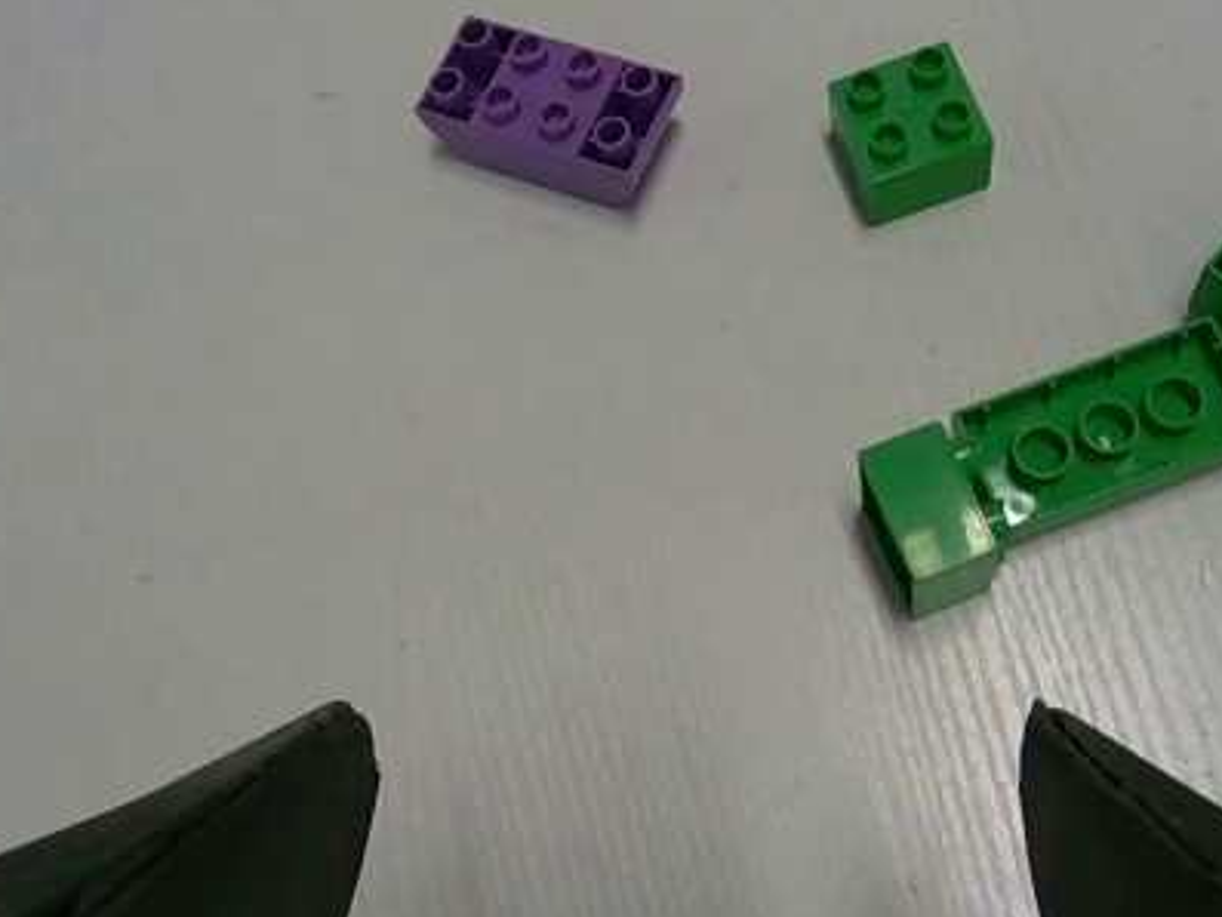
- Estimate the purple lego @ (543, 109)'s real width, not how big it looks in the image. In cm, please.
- 3.5 cm
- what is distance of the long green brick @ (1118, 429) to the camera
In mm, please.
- 276 mm
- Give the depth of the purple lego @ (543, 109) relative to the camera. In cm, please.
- 30.1 cm
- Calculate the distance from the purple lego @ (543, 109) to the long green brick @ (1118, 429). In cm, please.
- 16.2 cm
